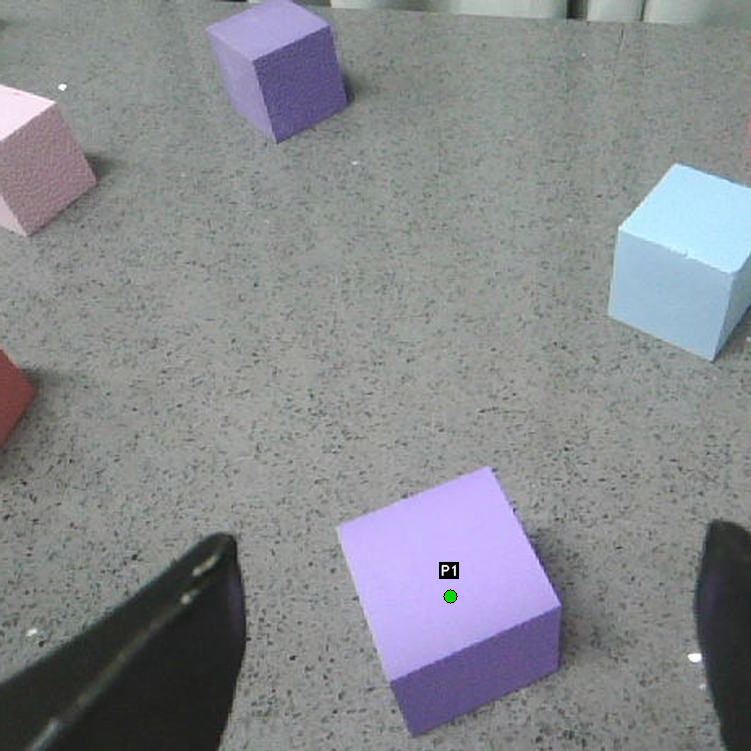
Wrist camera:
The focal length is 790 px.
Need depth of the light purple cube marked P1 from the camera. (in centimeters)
~26.7 centimetres
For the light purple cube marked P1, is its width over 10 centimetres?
Nope
